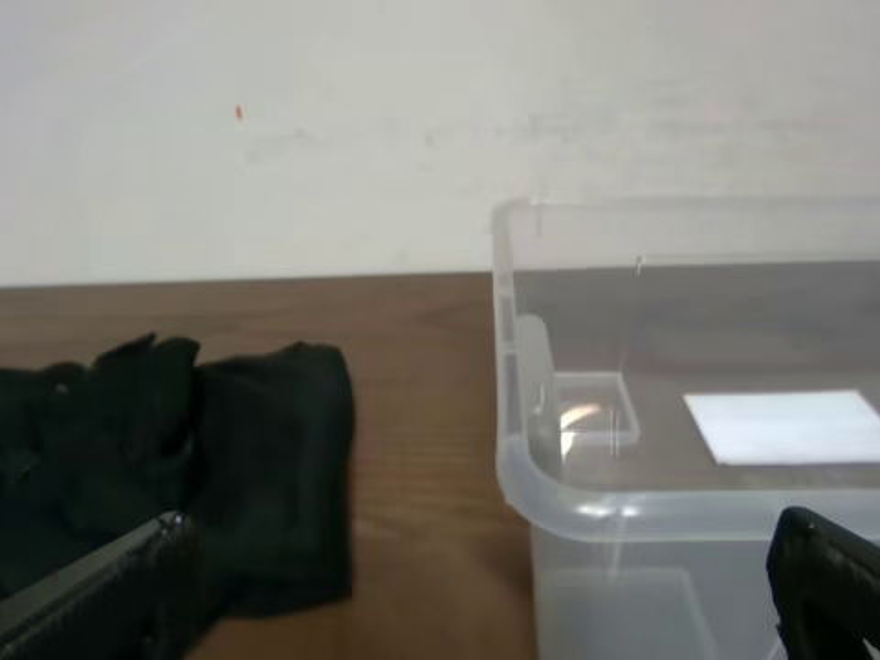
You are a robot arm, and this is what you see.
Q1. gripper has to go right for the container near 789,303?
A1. Yes

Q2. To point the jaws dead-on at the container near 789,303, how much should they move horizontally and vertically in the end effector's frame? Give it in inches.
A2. Move 8.5 inches right and 3.5 inches down.

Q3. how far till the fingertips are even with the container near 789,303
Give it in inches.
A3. Approx. 11.9 inches.

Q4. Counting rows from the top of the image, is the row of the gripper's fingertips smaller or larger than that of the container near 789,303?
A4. The row number is larger for the gripper's fingertips.

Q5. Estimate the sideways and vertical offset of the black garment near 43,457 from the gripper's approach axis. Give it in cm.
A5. It's 21.2 centimeters left and 11.2 centimeters down.

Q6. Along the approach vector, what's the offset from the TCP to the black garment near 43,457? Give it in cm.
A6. 16.3 centimeters more.

